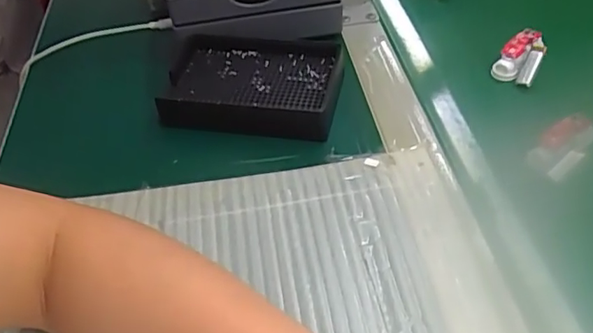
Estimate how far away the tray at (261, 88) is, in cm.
45.8
